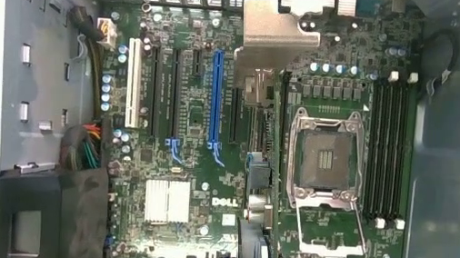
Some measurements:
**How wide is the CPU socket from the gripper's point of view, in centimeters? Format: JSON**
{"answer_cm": 7.6}

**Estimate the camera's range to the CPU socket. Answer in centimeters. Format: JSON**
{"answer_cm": 36.5}

